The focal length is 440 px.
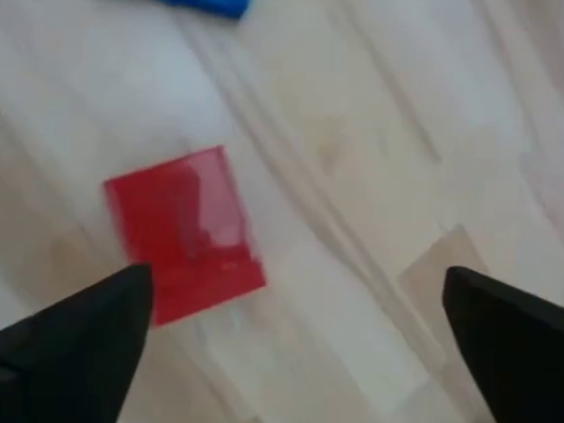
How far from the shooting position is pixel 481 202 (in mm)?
217

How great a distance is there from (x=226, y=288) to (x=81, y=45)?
10.8 cm

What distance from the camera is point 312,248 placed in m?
0.19

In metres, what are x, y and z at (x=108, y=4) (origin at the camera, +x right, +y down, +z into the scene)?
(-0.068, -0.080, 0.166)

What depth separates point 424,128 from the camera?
207 millimetres

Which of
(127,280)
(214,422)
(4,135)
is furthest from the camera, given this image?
(214,422)

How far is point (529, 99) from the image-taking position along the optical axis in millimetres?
225

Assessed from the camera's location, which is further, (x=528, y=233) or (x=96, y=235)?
(x=528, y=233)

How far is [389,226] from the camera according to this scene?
0.20 m

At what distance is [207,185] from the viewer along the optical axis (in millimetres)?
152

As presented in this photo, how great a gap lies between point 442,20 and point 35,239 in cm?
20.2

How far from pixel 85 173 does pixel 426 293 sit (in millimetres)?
159

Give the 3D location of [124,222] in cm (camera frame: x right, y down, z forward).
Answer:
(-5.3, 0.4, 14.5)

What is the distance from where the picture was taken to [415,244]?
0.679ft

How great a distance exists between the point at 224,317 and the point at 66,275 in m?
0.06

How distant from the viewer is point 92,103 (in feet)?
0.54

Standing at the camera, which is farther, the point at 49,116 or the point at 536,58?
the point at 536,58

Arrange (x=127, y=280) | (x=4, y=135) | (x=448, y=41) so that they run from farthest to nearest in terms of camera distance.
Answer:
1. (x=448, y=41)
2. (x=4, y=135)
3. (x=127, y=280)

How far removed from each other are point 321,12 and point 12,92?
129 mm

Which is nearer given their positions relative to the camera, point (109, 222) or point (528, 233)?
point (109, 222)

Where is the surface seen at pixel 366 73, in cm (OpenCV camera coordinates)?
(3.8, -6.2, 19.8)

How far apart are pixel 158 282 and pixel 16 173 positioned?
69mm

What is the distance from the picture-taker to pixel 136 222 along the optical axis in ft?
0.48
